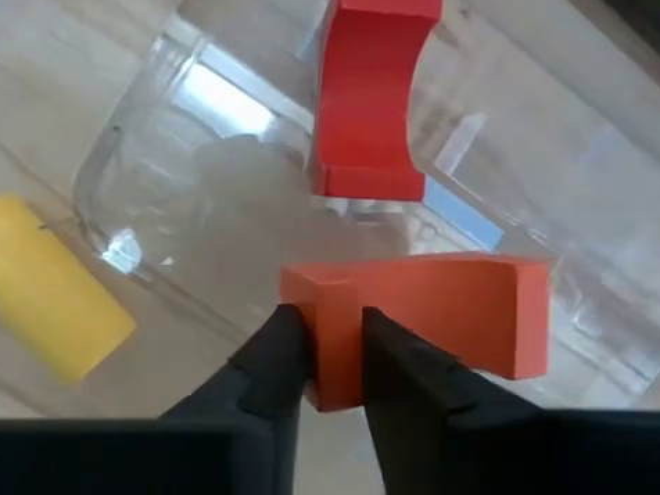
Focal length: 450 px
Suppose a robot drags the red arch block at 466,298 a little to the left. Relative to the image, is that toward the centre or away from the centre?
Toward the centre
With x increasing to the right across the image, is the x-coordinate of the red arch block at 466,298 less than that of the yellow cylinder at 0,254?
No
